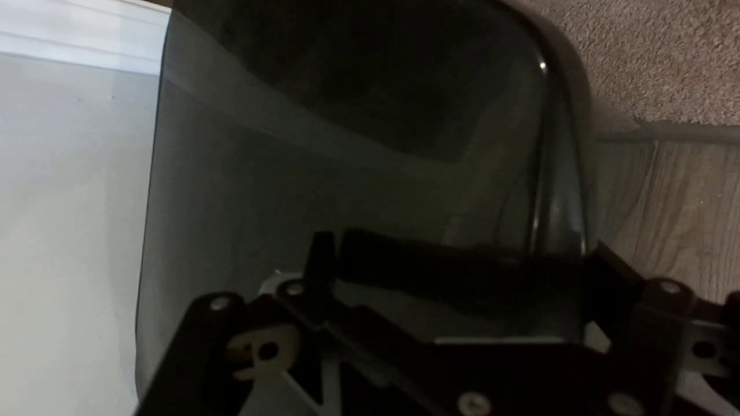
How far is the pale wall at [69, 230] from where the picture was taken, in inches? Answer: Around 14.3 in
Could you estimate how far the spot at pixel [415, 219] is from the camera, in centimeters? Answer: Around 14.4 cm
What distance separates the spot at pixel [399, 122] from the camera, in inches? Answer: Around 5.7 in
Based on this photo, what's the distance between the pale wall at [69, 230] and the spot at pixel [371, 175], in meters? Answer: Around 0.333 m
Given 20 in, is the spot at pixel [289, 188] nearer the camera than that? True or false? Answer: True
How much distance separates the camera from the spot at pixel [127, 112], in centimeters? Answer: Around 37.2 cm
